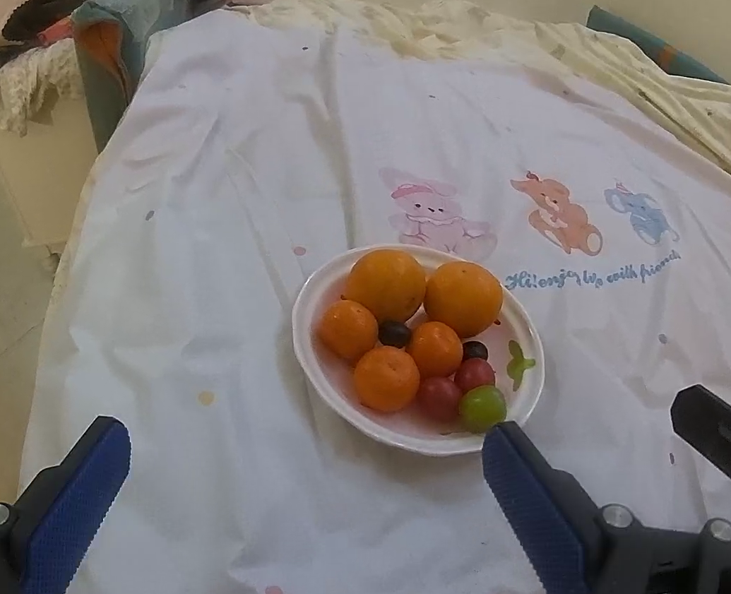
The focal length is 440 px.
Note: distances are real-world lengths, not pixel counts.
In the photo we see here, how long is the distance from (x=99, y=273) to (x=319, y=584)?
0.29 metres

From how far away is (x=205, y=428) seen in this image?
237 mm

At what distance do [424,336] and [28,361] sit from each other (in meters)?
0.91

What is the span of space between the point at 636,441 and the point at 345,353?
0.812ft

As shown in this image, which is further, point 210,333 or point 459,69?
point 459,69

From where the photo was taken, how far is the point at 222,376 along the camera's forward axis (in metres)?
0.27

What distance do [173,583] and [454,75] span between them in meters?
0.86

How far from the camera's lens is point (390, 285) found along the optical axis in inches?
12.52

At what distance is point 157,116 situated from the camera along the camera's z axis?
434 millimetres

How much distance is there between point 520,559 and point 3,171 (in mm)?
1052

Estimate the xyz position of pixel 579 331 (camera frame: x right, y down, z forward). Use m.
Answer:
(0.194, 0.030, 0.359)

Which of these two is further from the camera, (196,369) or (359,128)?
(359,128)

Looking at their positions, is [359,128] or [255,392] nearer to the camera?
[255,392]

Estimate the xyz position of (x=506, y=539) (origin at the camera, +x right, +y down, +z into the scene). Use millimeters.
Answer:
(95, 151, 236)

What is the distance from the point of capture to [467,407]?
0.900ft

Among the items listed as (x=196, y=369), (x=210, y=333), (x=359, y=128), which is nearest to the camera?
(x=196, y=369)

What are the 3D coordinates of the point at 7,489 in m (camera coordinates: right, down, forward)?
(-0.681, 0.384, 0.571)

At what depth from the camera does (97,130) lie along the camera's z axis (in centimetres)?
47.1

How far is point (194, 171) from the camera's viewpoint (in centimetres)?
41.4

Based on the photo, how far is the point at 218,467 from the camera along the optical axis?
0.22 m

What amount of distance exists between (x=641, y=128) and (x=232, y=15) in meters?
0.85

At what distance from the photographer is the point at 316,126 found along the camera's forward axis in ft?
1.72

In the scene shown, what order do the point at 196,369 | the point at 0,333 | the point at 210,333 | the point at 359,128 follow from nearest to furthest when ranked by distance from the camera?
the point at 196,369 < the point at 210,333 < the point at 359,128 < the point at 0,333
